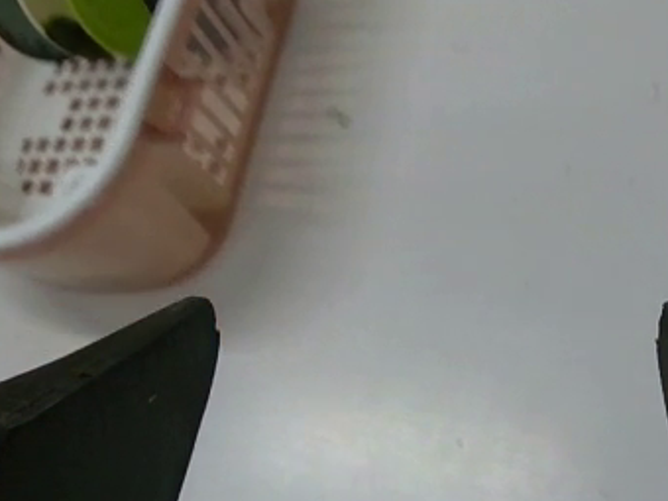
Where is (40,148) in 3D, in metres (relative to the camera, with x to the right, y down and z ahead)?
(-0.269, -0.096, 0.765)

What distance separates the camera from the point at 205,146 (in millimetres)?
599

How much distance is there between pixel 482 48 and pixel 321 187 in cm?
17.4

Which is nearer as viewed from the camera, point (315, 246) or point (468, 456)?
point (468, 456)

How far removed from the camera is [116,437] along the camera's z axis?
4.55 inches

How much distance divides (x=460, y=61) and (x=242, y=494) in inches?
14.49

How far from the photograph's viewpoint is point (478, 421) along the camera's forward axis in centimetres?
50.5

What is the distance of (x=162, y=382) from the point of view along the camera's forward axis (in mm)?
131

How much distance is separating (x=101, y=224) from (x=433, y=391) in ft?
0.796

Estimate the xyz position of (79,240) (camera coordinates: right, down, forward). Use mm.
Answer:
(-161, -7, 530)

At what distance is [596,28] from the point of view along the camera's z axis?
1.896 ft

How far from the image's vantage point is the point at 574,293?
1.666 feet

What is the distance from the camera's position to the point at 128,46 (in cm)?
69.0

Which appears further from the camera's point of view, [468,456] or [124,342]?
[468,456]

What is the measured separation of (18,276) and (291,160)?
0.268 metres

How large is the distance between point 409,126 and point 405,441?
0.246 m

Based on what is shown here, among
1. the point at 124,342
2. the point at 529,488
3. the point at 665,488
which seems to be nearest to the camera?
the point at 124,342

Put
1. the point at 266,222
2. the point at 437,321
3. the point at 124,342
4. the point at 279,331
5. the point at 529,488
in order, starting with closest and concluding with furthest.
the point at 124,342, the point at 529,488, the point at 437,321, the point at 279,331, the point at 266,222

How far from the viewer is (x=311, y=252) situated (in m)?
0.610

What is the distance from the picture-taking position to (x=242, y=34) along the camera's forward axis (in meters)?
0.632

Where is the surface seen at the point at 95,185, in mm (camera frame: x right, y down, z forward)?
(-142, -40, 494)

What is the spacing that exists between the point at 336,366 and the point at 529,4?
1.081ft

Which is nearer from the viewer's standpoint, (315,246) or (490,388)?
(490,388)
